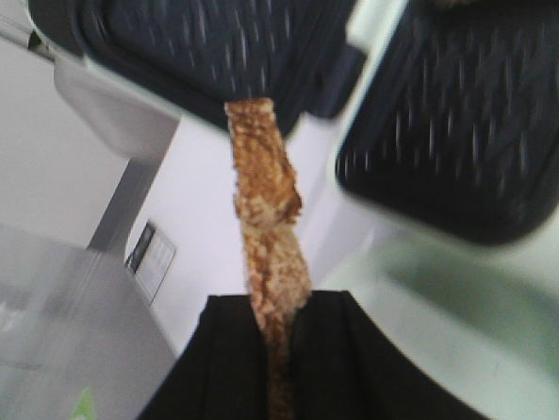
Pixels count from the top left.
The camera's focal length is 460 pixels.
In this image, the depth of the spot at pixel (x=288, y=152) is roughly 44.5 cm.
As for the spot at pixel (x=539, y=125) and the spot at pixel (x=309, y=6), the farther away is the spot at pixel (x=309, y=6).
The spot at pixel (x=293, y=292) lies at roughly 11.0 cm from the camera.
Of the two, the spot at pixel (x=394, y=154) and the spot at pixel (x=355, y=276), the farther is the spot at pixel (x=355, y=276).
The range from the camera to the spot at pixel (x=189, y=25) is 26.4 cm.
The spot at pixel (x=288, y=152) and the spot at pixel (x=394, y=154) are 19.1 cm apart.
